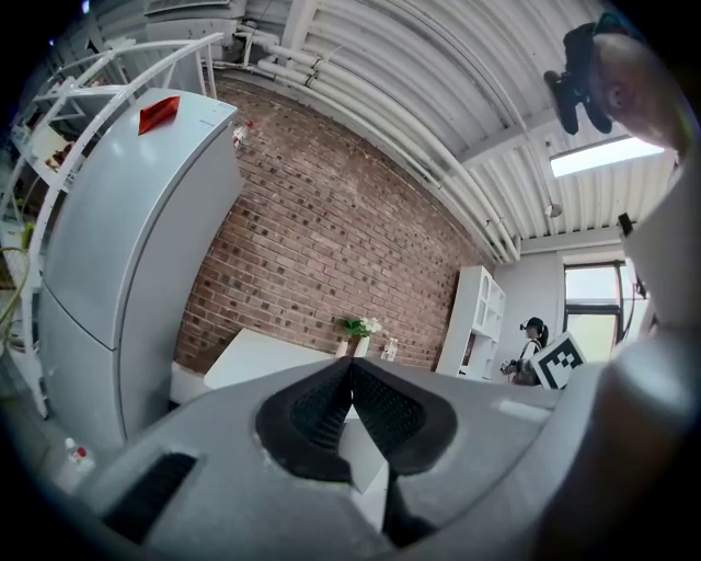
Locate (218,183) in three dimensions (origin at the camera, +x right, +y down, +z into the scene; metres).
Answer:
(-0.574, -0.399, 0.541)

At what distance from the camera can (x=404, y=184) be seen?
148.0cm

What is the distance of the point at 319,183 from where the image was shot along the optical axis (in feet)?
3.617

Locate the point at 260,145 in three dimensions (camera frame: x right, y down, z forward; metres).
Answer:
(-0.659, -0.944, 0.912)

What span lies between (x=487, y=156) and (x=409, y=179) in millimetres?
824

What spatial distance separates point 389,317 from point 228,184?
1.384m

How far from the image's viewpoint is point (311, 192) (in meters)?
1.077

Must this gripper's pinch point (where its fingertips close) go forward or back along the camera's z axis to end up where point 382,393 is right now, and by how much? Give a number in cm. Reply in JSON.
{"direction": "back", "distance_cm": 3.5}

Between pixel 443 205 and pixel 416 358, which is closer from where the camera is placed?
pixel 416 358

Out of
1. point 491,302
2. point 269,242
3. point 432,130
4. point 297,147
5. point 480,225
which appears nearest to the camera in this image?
point 269,242

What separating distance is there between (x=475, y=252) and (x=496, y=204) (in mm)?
749

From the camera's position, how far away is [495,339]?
1700mm

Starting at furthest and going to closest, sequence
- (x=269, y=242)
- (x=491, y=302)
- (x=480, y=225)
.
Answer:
(x=480, y=225)
(x=491, y=302)
(x=269, y=242)

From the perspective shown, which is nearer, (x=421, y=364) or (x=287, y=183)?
(x=287, y=183)

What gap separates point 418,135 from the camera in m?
1.216

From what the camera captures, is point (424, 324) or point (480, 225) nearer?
point (424, 324)

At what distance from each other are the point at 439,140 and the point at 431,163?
1.383 ft

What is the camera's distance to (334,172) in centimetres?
115.7

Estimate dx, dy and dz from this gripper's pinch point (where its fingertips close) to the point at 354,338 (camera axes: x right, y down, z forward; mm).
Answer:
(11, 402, 1053)

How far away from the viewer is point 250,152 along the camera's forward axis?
0.883 m

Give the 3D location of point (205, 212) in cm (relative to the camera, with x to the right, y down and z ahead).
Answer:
(-63.8, -28.0, 55.3)

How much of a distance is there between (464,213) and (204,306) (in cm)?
260.5

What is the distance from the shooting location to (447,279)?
1692 mm

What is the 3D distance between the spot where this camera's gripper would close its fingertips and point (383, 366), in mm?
22

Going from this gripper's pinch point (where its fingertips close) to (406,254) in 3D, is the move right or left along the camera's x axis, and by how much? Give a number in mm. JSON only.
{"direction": "right", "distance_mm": 487}

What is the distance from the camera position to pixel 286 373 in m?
0.082

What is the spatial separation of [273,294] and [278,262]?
0.653 ft
